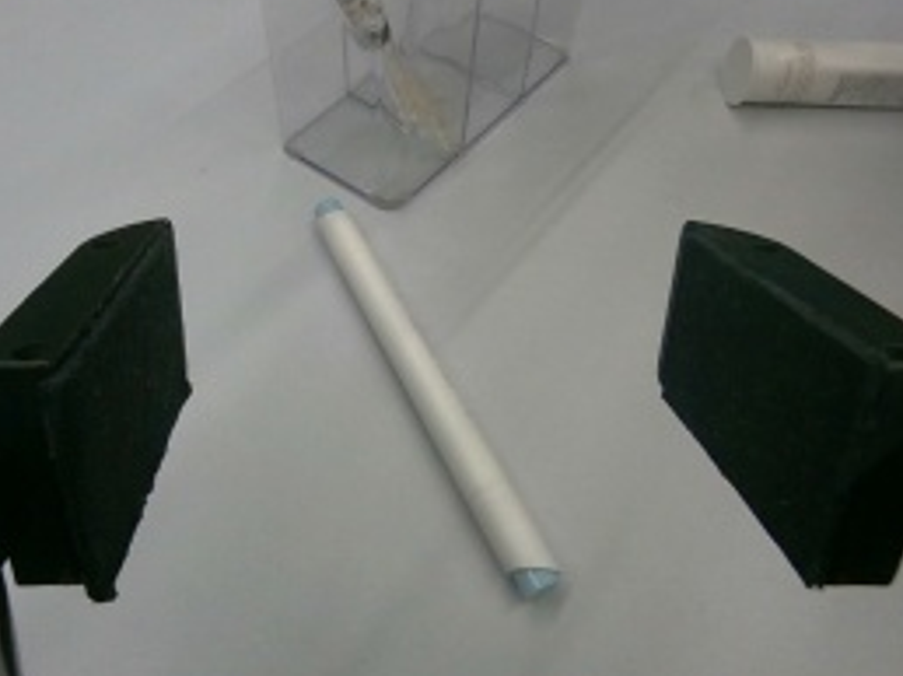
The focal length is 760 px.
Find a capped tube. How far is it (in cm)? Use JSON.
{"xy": [848, 68], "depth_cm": 29.3}
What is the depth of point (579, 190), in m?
0.285
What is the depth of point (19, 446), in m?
0.073
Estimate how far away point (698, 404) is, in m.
0.100
